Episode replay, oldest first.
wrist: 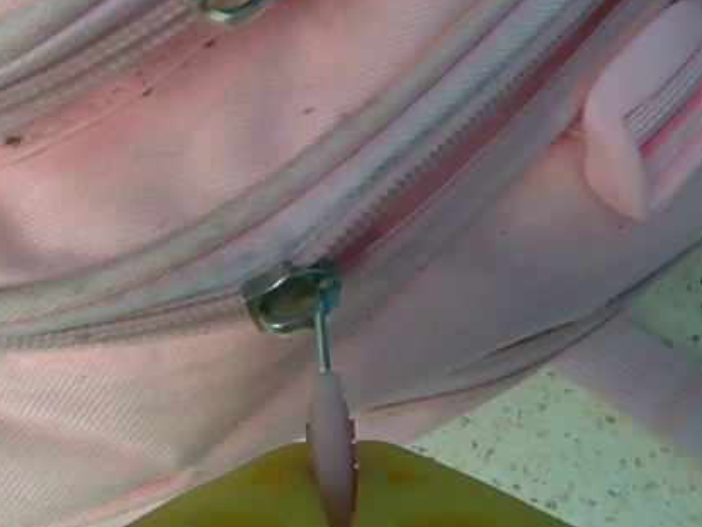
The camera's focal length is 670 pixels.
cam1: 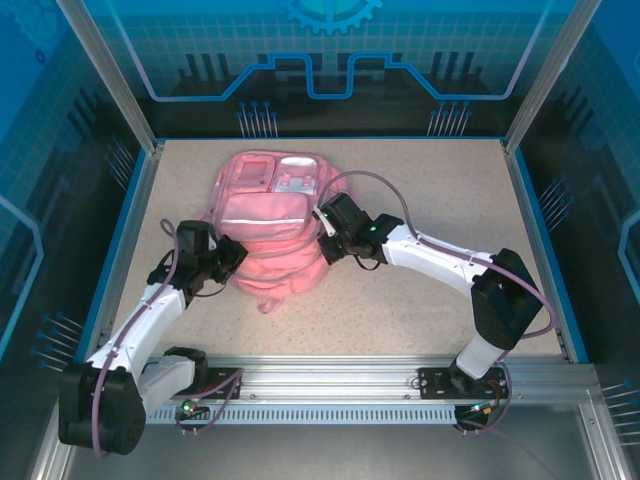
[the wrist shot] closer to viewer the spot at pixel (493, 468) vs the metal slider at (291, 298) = the metal slider at (291, 298)
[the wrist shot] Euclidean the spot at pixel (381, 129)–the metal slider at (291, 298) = 2.8 cm
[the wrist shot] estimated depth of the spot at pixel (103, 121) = 9.3 cm
